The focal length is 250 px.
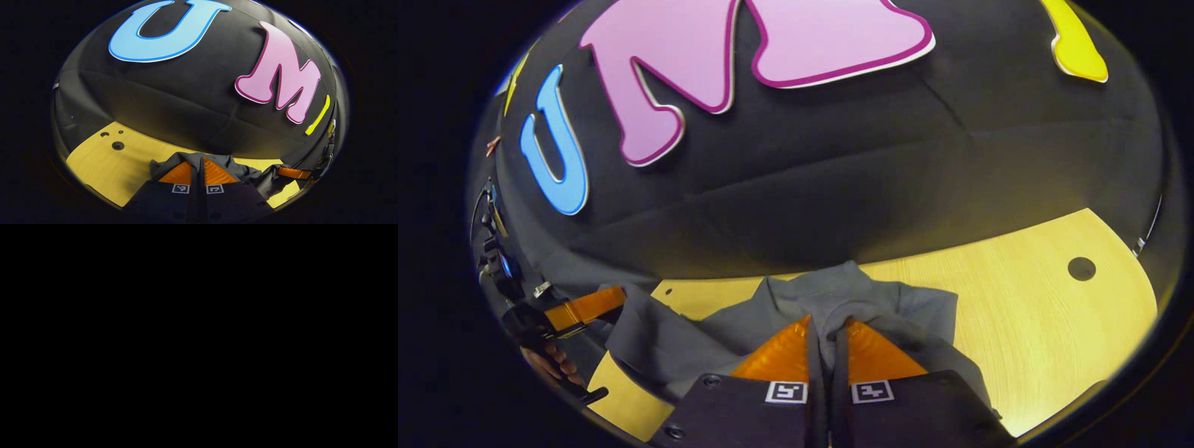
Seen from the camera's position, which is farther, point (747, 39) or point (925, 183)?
point (925, 183)

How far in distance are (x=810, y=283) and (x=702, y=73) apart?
1.240 feet

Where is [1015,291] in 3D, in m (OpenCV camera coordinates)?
(0.304, 0.115, 0.224)

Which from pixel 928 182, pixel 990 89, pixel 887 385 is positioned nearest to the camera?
pixel 887 385

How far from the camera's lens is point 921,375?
0.06m

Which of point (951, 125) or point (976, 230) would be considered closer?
point (951, 125)

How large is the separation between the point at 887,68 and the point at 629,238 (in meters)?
0.54

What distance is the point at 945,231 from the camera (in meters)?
0.31

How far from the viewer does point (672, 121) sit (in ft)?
0.70

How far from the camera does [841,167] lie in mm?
244

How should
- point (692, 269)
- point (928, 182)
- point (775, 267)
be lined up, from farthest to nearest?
point (692, 269) → point (775, 267) → point (928, 182)

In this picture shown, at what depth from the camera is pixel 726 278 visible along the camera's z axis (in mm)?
555

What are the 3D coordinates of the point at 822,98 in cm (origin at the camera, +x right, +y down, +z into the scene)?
(2.1, -12.5, 18.8)

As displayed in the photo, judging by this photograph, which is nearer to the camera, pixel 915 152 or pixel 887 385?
pixel 887 385

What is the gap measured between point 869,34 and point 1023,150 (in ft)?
0.76

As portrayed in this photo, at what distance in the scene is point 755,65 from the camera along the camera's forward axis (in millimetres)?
166

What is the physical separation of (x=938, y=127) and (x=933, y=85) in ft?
0.17

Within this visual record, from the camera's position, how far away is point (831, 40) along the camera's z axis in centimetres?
14.1

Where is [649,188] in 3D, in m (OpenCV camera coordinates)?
(-0.212, -0.053, 0.299)

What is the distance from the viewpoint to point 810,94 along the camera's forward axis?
0.18 meters

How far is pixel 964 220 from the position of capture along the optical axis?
0.946ft

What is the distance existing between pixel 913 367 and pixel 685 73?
293 mm

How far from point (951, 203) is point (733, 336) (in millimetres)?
392
